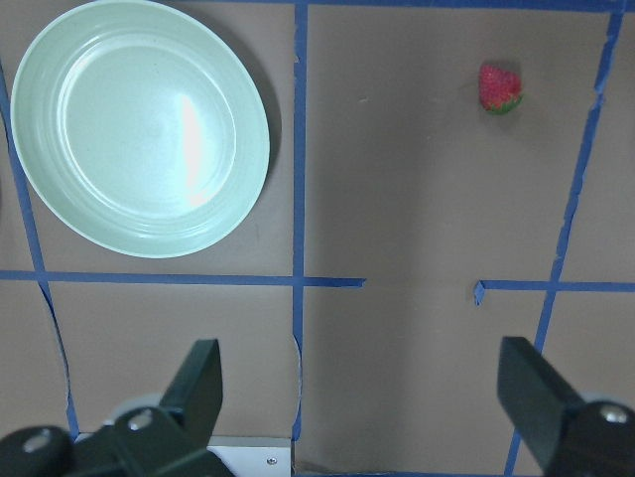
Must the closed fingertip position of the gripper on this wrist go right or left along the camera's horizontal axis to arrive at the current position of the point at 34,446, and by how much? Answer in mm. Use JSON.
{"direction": "left", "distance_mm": 68}

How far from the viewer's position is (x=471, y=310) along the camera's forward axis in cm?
44.5

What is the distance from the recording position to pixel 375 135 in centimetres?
38.3

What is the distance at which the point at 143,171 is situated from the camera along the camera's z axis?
15.26 inches

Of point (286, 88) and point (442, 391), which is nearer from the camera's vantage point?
point (286, 88)

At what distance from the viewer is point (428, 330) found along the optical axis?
1.487 ft

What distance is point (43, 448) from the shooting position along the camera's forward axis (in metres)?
0.09

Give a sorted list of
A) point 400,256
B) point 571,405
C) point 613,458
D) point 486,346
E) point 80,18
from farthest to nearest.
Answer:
point 486,346
point 400,256
point 80,18
point 571,405
point 613,458

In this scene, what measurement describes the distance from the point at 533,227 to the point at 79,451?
399mm

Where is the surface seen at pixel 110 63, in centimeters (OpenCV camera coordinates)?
(-16.4, -13.3, 35.5)

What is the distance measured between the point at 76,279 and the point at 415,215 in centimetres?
31.7

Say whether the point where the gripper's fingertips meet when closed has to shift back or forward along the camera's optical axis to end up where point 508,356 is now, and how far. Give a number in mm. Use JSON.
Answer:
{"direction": "back", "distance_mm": 22}

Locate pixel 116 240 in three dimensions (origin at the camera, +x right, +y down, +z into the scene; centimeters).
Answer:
(-17.8, 0.3, 39.5)

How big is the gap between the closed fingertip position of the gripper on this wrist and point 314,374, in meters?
0.33

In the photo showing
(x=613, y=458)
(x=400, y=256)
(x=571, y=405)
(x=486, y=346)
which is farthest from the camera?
(x=486, y=346)

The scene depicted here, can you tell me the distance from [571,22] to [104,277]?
17.67 inches

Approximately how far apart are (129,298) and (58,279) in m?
0.07

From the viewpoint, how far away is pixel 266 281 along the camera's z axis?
1.423 ft

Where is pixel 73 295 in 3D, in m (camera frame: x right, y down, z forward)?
(-0.238, 0.055, 0.439)

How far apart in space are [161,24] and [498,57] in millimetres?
256

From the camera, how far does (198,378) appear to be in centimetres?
12.0

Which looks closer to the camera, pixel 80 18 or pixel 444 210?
pixel 80 18

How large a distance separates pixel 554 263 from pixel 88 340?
1.484 feet

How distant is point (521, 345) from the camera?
0.14 meters

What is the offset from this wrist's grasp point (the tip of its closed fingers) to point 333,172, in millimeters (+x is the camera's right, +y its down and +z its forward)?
(-4, -94, 235)

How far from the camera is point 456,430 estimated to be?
0.50m
